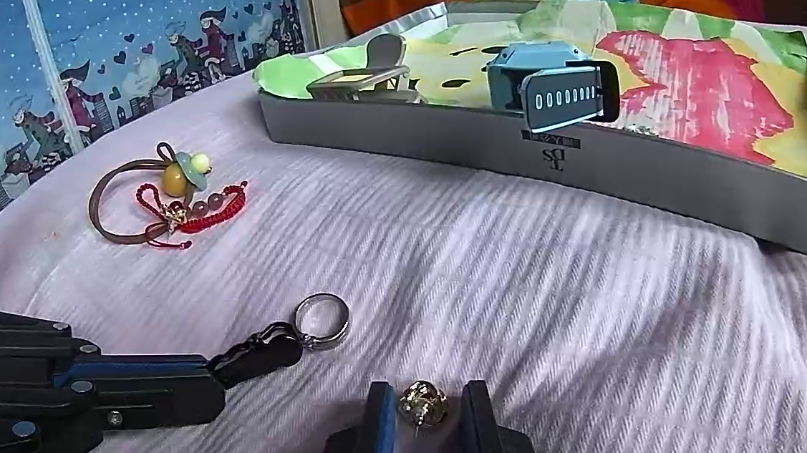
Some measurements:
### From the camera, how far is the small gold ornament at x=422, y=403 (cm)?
~11.4 cm

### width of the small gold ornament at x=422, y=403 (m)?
~0.013 m

